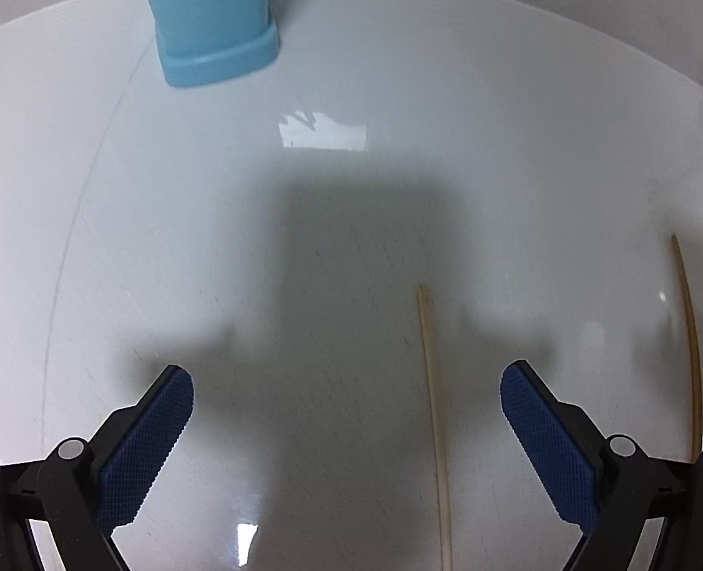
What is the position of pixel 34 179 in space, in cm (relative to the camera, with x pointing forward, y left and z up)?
(17.2, 19.8, 6.3)

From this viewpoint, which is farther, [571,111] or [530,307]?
[571,111]

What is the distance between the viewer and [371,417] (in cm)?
15.8

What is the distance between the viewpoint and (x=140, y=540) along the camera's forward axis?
0.13m

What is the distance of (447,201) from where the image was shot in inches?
7.63

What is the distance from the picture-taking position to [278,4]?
23.4cm

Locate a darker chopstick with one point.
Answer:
(694, 354)

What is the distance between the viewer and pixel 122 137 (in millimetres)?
186

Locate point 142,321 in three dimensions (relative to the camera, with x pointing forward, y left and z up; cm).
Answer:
(15.8, 9.6, -1.8)

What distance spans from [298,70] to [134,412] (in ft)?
0.70

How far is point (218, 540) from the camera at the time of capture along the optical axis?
13.3cm

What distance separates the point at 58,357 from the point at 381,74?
24.7 centimetres

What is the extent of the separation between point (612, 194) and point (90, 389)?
1.072 ft

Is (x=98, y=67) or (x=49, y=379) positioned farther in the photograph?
(x=98, y=67)

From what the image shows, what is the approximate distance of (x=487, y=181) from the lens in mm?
201

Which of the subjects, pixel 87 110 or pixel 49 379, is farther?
pixel 87 110

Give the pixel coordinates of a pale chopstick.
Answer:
(441, 473)

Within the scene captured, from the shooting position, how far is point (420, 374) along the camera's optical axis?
0.17 meters

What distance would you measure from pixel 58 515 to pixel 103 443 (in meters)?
0.03
